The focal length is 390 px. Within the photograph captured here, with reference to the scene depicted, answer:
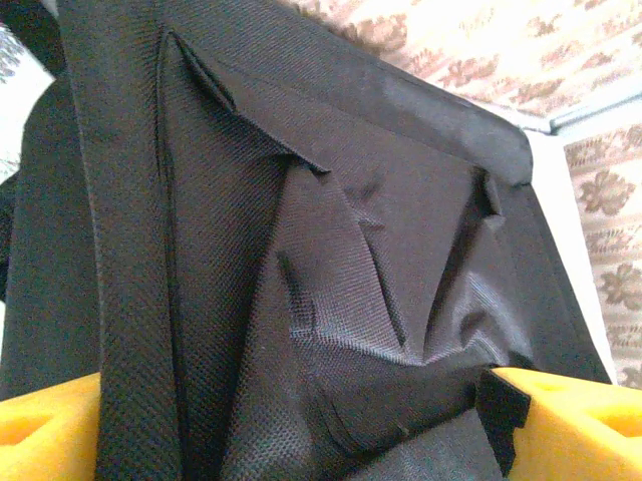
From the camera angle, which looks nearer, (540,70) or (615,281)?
(540,70)

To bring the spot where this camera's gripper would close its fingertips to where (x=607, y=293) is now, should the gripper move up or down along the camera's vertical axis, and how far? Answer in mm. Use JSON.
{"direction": "down", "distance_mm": 44}

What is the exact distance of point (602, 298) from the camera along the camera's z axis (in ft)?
1.93

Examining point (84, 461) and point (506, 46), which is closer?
point (84, 461)

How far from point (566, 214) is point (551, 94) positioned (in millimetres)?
162

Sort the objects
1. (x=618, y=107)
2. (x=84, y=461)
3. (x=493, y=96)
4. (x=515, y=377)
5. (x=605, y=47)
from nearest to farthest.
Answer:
1. (x=84, y=461)
2. (x=515, y=377)
3. (x=605, y=47)
4. (x=493, y=96)
5. (x=618, y=107)

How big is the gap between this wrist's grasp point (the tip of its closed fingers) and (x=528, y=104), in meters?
0.57

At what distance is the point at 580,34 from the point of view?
14.86 inches

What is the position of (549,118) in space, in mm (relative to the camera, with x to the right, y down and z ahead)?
(344, -188, 593)

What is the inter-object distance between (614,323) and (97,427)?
698mm

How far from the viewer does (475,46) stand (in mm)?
369

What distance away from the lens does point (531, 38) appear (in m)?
0.37

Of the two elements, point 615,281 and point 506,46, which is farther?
point 615,281

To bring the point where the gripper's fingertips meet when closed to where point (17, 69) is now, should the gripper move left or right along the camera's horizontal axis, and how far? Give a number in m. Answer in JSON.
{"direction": "left", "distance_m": 0.163}

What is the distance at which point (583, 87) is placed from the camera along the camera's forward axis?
0.51 m

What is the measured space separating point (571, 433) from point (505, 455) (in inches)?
0.86

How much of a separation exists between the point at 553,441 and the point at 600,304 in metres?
0.64

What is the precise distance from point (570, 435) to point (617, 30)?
1.522 feet

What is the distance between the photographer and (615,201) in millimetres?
567

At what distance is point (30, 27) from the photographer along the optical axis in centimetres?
20.8

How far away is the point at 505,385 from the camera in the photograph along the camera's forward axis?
0.289 feet

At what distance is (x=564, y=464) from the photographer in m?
0.07

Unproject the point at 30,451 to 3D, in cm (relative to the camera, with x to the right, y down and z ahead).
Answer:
(-4.5, 3.2, 6.0)

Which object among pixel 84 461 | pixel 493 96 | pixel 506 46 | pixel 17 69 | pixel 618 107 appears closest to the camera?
pixel 84 461

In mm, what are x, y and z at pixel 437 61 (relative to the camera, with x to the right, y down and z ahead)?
(112, -178, 384)

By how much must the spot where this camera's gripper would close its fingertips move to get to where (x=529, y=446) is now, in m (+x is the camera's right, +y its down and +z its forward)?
(0.043, 0.011, -0.009)
